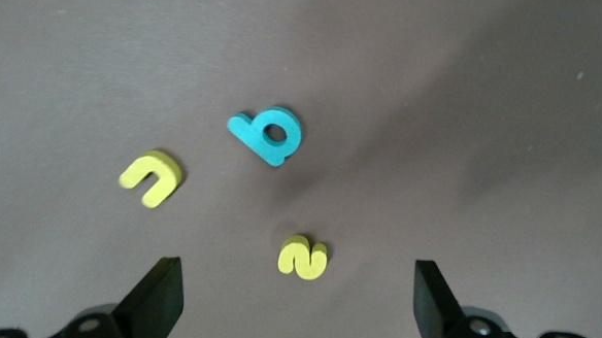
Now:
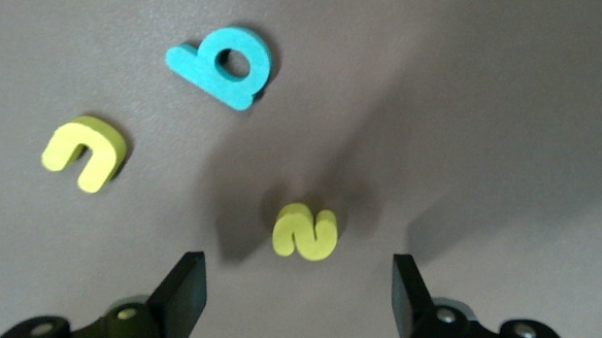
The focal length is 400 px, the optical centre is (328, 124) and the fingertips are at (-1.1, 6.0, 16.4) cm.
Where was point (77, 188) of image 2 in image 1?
[141, 202]
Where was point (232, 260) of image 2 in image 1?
[245, 272]
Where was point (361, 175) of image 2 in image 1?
[350, 221]
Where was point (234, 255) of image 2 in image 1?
[247, 268]
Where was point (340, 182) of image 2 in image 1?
[334, 225]
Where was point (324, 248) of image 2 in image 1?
[315, 271]
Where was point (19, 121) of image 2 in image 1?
[108, 148]
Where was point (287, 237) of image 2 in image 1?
[289, 260]
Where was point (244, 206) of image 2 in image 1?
[261, 232]
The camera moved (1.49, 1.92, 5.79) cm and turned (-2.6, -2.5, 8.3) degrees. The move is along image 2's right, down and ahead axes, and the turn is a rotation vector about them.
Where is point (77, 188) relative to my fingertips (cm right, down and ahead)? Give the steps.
In image 1: (141, 202)
Lens distortion: small
Without the rotation = (141, 202) rotated by (2.6, 2.5, -8.3) degrees = (175, 206)
Shift in x = 175 - 77 = 98 px
Pixels from centre = 175 - 328 = -153 px
Depth = (focal length * move right - pixels from centre * move ahead) / shift = (400 * 1.49 - (-153) * 5.79) / 98 = (596 - (-885.87)) / 98 = 1481.87 / 98 = 15.1 cm
Right of the camera = (x - centre x) * depth / focal length = (77 - 328) * 15.1 / 400 = -9.5 cm
Down from the camera = (y - centre y) * depth / focal length = (188 - 124) * 15.1 / 400 = 2.4 cm
From the fingertips = (right, down, depth) - fingertips = (-9.5, 2.4, 15.1) - (-1.1, 6.0, 16.4) = (-8.4, -3.6, -1.3) cm
If I closed now, would that point be between the fingertips? no
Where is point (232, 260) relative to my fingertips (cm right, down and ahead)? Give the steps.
In image 1: (245, 272)
Lens distortion: small
Without the rotation = (245, 272) rotated by (2.6, 2.5, -8.3) degrees = (285, 260)
Shift in x = 285 - 232 = 53 px
Pixels from centre = 285 - 328 = -43 px
Depth = (focal length * move right - pixels from centre * move ahead) / shift = (400 * 1.49 - (-43) * 5.79) / 53 = (596 - (-248.97)) / 53 = 844.97 / 53 = 15.9 cm
Right of the camera = (x - centre x) * depth / focal length = (232 - 328) * 15.9 / 400 = -3.8 cm
Down from the camera = (y - centre y) * depth / focal length = (260 - 124) * 15.9 / 400 = 5.4 cm
From the fingertips = (right, down, depth) - fingertips = (-3.8, 5.4, 15.9) - (-1.1, 6.0, 16.4) = (-2.7, -0.6, -0.5) cm
If I closed now, would that point be between the fingertips? maybe
